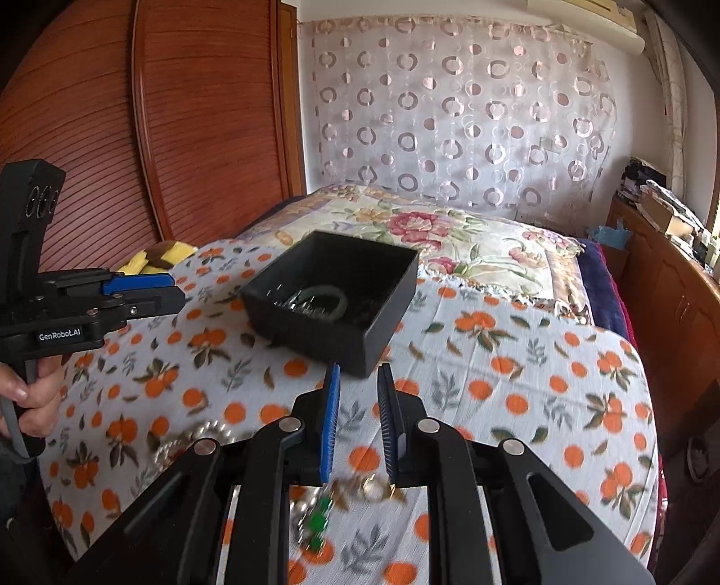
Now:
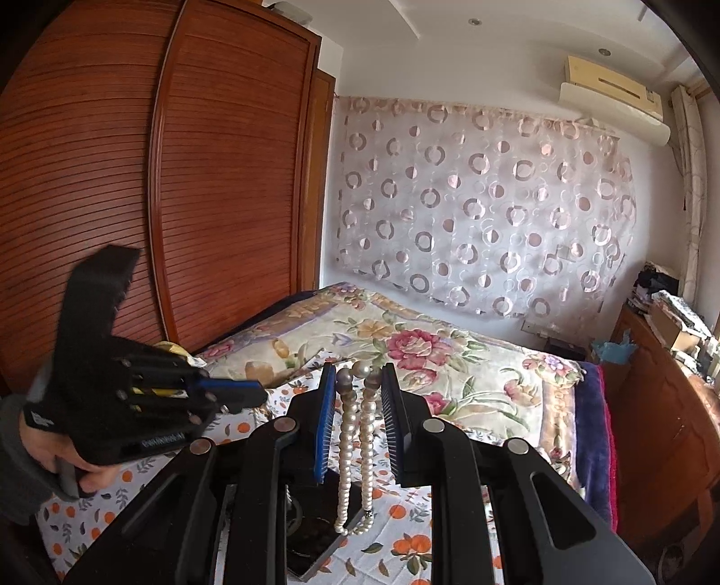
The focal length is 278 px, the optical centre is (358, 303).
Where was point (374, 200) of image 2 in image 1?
[352, 110]
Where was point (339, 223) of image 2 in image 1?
[320, 138]
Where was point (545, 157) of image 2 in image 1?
[518, 57]
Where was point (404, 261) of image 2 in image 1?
[389, 163]
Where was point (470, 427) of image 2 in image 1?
[486, 282]
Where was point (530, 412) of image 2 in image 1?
[539, 273]
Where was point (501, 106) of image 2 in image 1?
[468, 14]
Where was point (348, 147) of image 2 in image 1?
[318, 66]
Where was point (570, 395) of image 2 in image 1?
[574, 263]
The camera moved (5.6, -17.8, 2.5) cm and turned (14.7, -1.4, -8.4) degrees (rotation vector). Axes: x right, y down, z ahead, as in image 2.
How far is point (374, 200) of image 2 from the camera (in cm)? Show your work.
Match in image 1: (352, 110)
Lens distortion: too large to triangulate
Depth ≈ 204.9 cm
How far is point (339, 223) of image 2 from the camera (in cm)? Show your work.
Match in image 1: (320, 138)
Lens distortion: too large to triangulate
Depth ≈ 226.4 cm
